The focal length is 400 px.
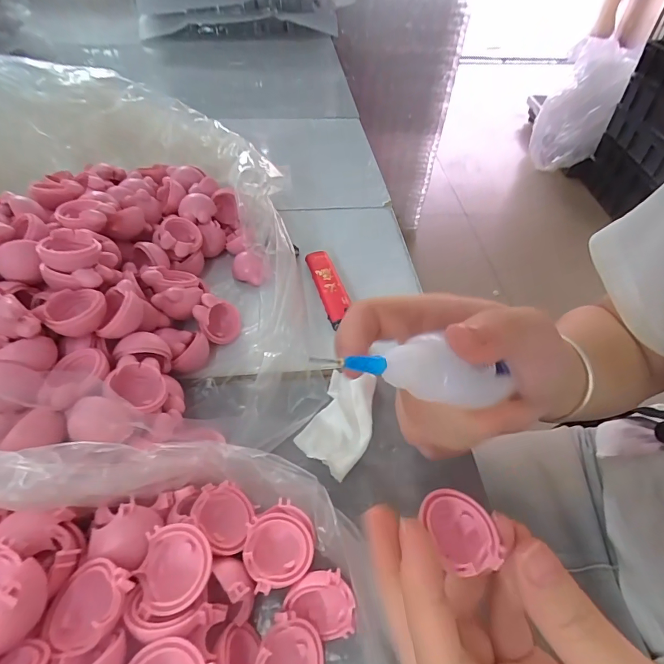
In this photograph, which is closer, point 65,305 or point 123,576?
point 123,576

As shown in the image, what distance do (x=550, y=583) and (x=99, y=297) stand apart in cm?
23.5

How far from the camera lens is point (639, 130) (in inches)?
65.66

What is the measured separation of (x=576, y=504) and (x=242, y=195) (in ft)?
1.25

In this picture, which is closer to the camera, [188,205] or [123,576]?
[123,576]

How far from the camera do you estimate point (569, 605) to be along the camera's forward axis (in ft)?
0.43

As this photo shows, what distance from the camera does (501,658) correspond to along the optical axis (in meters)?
0.15

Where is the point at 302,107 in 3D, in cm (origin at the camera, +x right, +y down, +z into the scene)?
(-7.2, -54.3, 97.9)

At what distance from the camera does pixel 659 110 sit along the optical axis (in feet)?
5.19

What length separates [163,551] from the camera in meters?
0.16

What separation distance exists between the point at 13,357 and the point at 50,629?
0.12m

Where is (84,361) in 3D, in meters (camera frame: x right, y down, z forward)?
(-0.128, 0.015, 0.210)

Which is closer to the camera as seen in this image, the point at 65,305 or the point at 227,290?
the point at 65,305

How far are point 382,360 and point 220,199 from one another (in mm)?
261

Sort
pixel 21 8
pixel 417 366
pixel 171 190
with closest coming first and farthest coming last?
pixel 417 366 < pixel 171 190 < pixel 21 8

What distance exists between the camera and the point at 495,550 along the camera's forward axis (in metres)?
0.14

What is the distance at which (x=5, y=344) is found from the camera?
7.53 inches

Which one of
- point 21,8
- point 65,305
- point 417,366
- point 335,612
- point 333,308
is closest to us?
point 417,366

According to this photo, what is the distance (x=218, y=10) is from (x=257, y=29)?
0.08 metres

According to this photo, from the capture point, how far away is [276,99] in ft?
3.04

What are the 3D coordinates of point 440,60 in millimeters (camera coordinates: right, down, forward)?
(364, -908, 1352)

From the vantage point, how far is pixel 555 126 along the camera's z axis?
2.06 meters

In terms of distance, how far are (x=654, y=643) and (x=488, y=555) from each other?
0.25 m
